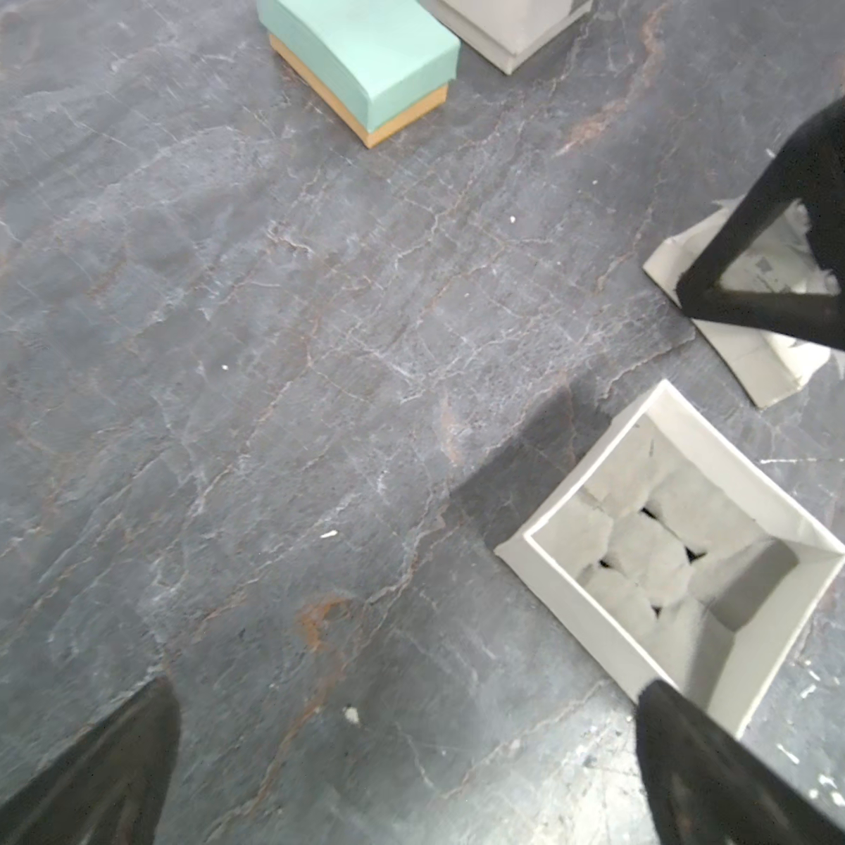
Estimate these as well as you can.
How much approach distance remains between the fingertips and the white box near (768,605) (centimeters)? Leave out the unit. 5.4
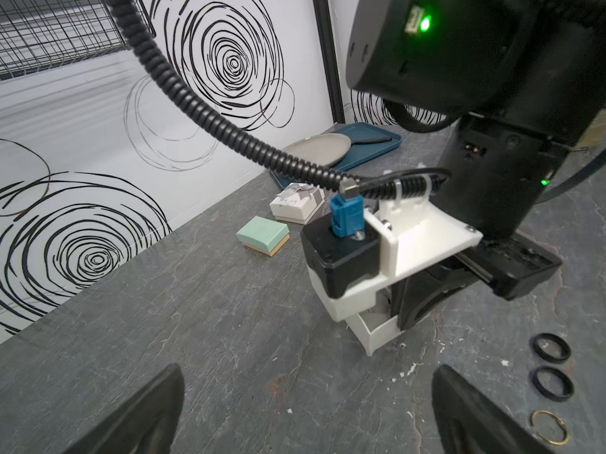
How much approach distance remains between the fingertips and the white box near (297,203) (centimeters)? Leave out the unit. 35.6
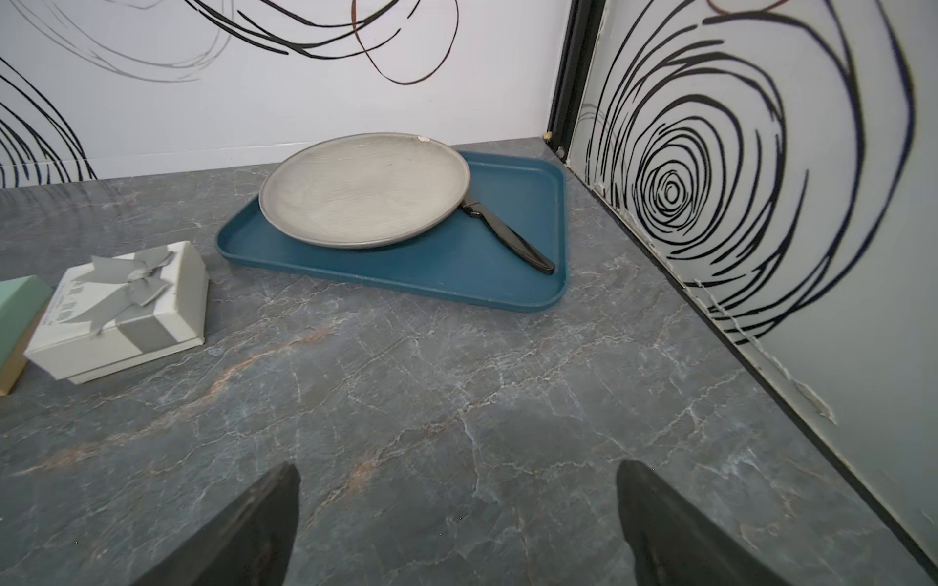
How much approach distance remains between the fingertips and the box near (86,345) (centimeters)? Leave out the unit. 9.6
